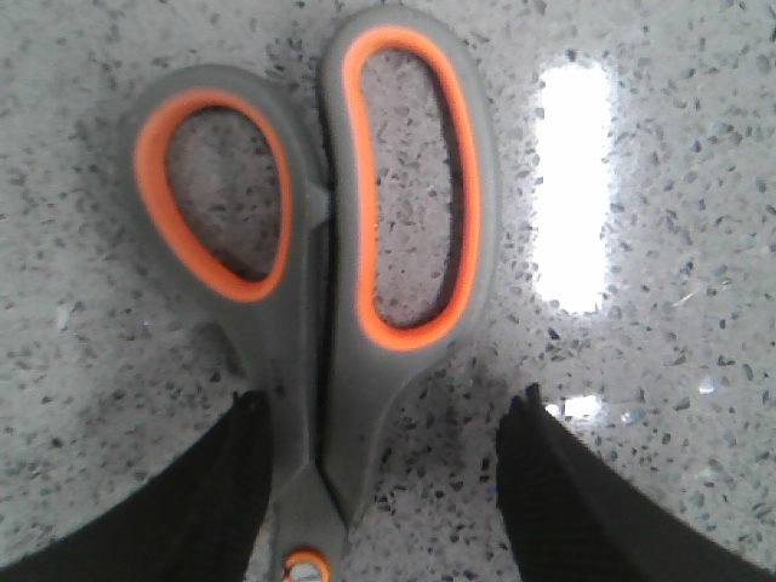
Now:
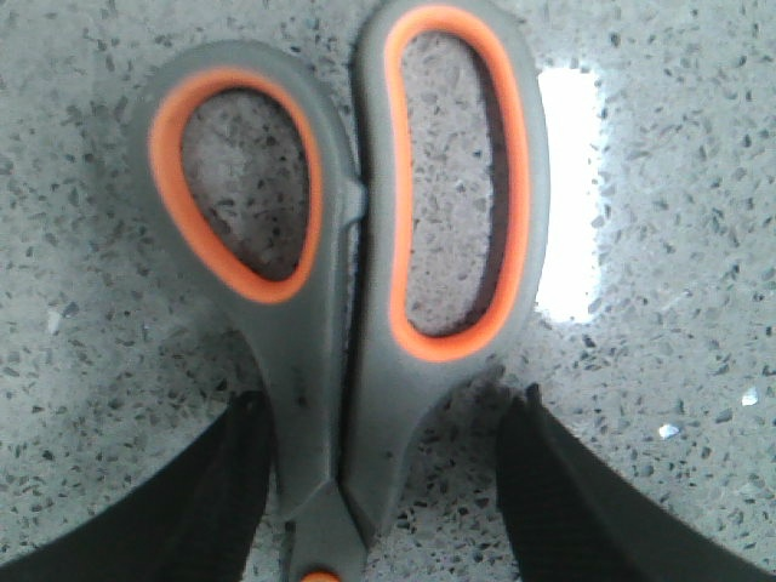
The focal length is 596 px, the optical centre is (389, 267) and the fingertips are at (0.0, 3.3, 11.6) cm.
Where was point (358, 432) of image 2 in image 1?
[333, 418]
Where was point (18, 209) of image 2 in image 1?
[30, 216]
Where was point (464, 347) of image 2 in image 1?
[427, 336]
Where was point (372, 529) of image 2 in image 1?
[351, 509]
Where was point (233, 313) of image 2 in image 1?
[215, 311]
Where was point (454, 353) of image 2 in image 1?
[417, 342]
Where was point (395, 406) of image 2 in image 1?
[367, 393]
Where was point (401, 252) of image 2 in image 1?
[366, 251]
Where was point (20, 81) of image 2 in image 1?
[32, 100]
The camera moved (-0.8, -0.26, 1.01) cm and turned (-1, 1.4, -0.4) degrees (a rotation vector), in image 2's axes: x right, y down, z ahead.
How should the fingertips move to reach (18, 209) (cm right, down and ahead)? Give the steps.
In image 1: (30, 216)
Lens distortion: small
With the camera's turn undone = (30, 216) rotated by (1, -1.4, 0.4) degrees = (10, 202)
Disparity in x = 10 − 18 = -8 px, too small to triangulate
Depth ≈ 12.4 cm
Right of the camera = (x − centre x) × depth ÷ focal length = (18 − 389) × 12.4 ÷ 596 = -7.7 cm
Down from the camera = (y − centre y) × depth ÷ focal length = (209 − 267) × 12.4 ÷ 596 = -1.2 cm
Offset = (right, down, depth) − fingertips = (-7.7, -1.2, 12.4) − (0.0, 3.3, 11.6) = (-7.7, -4.5, 0.8) cm
Is that point where the fingertips would close? no
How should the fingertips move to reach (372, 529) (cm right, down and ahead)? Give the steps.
In image 1: (351, 509)
Lens distortion: small
With the camera's turn undone = (351, 509) rotated by (1, -1.4, 0.4) degrees = (335, 497)
Disparity in x = 335 − 372 = -37 px
Pixels from centre = 335 − 389 = -54 px
Depth = (focal length × move right − pixels from centre × move ahead) ÷ disparity = (596 × (-0.8) − (-54) × 1.01) ÷ (-37) = (-476.8 − (-54.54)) ÷ (-37) = -422.26 ÷ (-37) = 11.4 cm
Right of the camera = (x − centre x) × depth ÷ focal length = (372 − 389) × 11.4 ÷ 596 = -0.3 cm
Down from the camera = (y − centre y) × depth ÷ focal length = (529 − 267) × 11.4 ÷ 596 = 5.0 cm
Offset = (right, down, depth) − fingertips = (-0.3, 5.0, 11.4) − (0.0, 3.3, 11.6) = (-0.3, 1.7, -0.2) cm
Is that point where the fingertips would close? maybe
